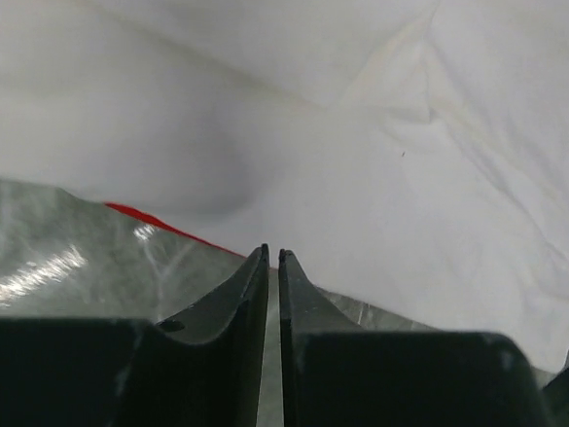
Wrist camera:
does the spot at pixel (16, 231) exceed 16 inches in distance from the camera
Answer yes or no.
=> No
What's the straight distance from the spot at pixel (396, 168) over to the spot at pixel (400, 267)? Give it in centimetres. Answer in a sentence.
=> The vector from the spot at pixel (396, 168) to the spot at pixel (400, 267) has a length of 7.4 centimetres.
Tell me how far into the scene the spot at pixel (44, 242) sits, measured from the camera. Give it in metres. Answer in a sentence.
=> The z-distance from the camera to the spot at pixel (44, 242) is 0.169 metres.
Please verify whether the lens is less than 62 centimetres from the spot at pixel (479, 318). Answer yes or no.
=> Yes
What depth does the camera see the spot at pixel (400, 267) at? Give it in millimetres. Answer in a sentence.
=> From where the picture was taken, the spot at pixel (400, 267) is about 269 millimetres away.
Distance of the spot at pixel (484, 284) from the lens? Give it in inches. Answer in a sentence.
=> The spot at pixel (484, 284) is at a depth of 12.6 inches.
